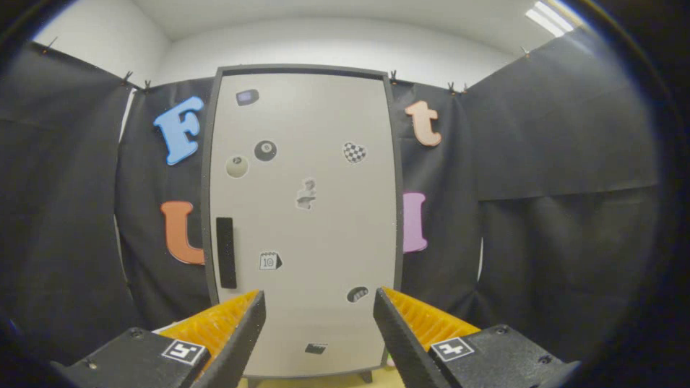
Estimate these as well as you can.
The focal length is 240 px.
Q: Measure the straight-line distance from the surface at column 271, row 247 to the dark vertical handle at column 225, row 252.
A: Approximately 8.3 centimeters.
Q: What's the distance from my viewpoint to the dark vertical handle at column 225, row 252?
A: It's 36.3 centimeters away.
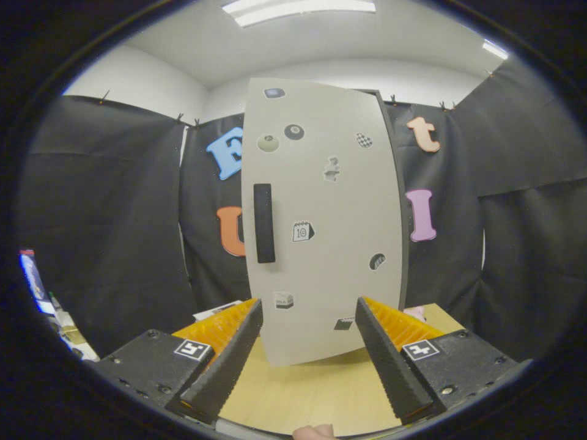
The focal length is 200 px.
Q: Measure the straight-line distance from the pale shoe cabinet door at column 324, row 220 to the surface at column 219, row 249.
A: Approximately 88.2 centimeters.
Q: What's the distance from my viewpoint to the pale shoe cabinet door at column 324, row 220?
A: It's 36.9 centimeters away.
